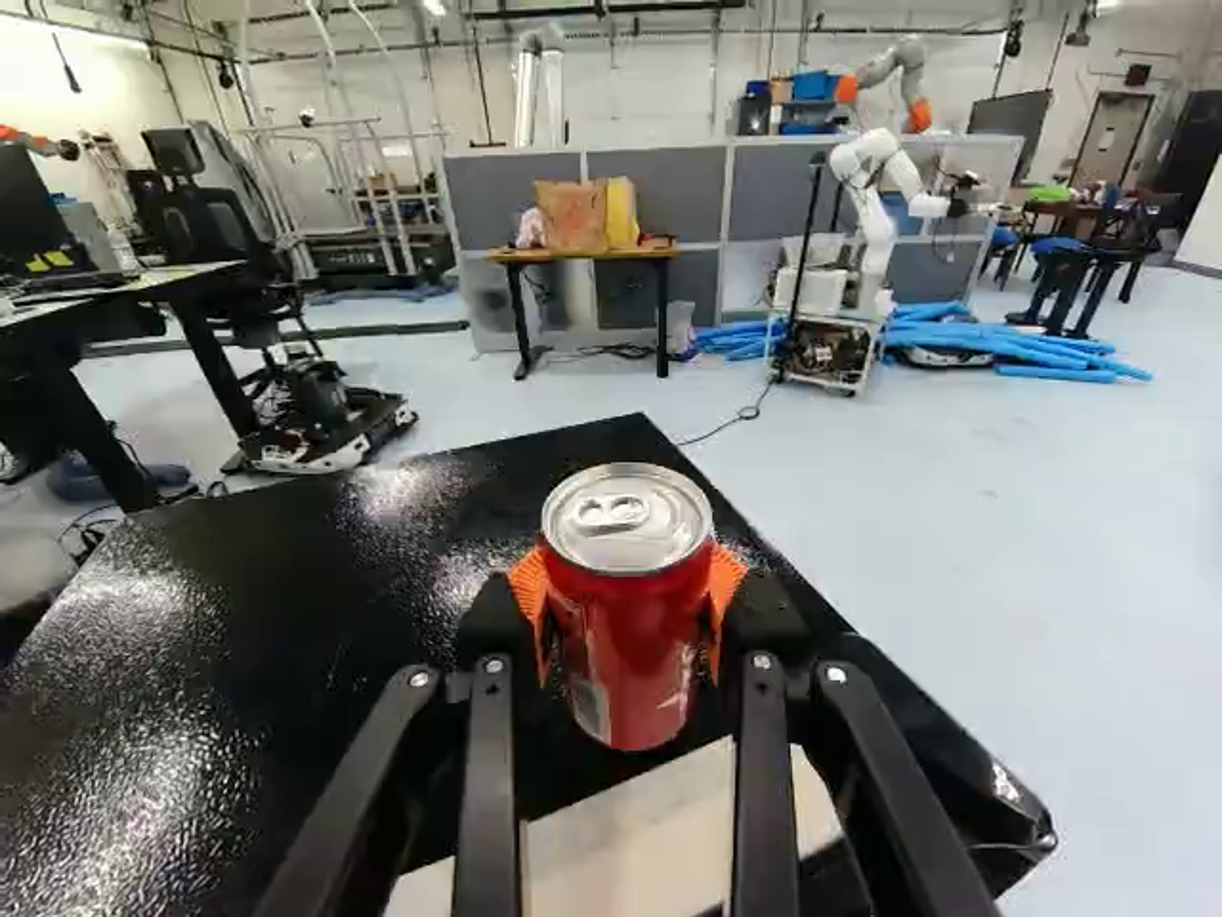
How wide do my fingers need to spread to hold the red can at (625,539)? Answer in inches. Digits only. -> 1.9
